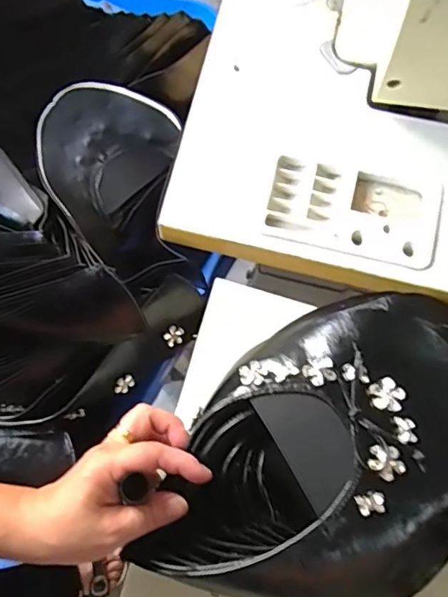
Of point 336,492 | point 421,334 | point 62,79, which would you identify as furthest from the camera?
point 62,79

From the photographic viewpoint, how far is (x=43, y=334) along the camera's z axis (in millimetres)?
423

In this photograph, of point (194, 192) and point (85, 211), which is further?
point (85, 211)

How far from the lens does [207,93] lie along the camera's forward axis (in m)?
0.471

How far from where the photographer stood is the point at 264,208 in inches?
17.97

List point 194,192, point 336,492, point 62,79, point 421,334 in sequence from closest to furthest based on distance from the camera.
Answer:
1. point 336,492
2. point 421,334
3. point 194,192
4. point 62,79

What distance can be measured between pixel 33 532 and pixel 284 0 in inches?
20.04

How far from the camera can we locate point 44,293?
0.406m

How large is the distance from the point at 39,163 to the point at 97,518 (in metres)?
0.363

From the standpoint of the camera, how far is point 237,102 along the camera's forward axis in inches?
18.72

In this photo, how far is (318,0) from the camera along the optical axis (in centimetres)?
51.1

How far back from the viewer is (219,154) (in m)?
0.459

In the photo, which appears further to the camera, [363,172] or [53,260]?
[363,172]

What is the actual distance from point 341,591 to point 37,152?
472mm

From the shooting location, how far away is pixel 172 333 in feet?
1.586

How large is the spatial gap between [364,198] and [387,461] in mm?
237

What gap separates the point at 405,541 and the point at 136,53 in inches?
19.18

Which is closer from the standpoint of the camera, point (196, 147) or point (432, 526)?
point (432, 526)

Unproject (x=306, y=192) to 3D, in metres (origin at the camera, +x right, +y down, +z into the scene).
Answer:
(0.071, -0.094, 0.472)

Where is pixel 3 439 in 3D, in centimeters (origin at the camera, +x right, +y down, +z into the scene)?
(-20.1, 12.8, 44.6)

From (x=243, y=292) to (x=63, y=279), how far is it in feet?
0.506

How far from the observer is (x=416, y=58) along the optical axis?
1.362 feet

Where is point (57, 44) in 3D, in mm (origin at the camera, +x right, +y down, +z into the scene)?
(-168, -255, 502)
